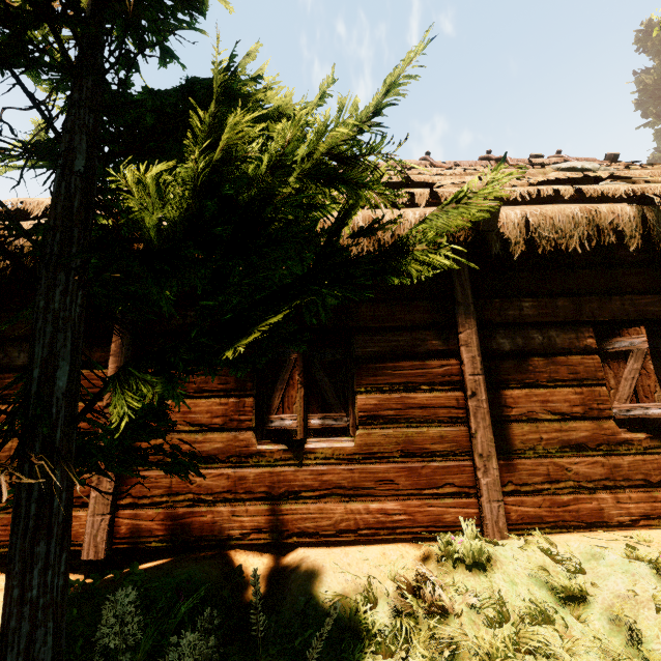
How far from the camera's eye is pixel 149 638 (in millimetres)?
2191

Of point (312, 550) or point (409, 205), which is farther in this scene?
point (409, 205)

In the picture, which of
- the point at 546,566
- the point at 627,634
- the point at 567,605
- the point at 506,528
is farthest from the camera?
the point at 506,528

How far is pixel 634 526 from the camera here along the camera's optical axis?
3.40 m

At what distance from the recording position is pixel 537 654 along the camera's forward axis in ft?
7.27

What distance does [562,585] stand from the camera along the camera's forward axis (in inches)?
109

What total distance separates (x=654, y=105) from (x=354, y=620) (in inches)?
3794

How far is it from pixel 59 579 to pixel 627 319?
541cm

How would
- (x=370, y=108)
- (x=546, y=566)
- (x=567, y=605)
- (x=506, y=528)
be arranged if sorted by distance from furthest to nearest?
(x=506, y=528) → (x=546, y=566) → (x=567, y=605) → (x=370, y=108)

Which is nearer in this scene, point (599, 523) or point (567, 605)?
point (567, 605)

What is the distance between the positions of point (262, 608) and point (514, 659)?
6.11ft

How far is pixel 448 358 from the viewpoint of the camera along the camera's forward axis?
12.7 feet

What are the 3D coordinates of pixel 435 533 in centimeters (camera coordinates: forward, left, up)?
(338, -107, -207)

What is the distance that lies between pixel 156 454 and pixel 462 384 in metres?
3.09

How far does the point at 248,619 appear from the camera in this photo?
107 inches

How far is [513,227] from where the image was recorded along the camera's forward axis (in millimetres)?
3810

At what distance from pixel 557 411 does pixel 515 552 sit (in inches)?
61.3

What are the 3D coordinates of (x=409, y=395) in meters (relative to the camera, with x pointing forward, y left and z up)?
(3.74, -0.90, -0.73)

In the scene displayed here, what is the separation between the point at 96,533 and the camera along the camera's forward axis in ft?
10.8

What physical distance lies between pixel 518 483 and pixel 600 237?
3254 millimetres

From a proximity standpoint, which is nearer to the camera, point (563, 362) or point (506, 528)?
point (506, 528)

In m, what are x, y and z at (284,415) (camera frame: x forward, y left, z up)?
(3.63, 0.50, -0.94)

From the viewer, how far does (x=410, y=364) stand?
3.82m
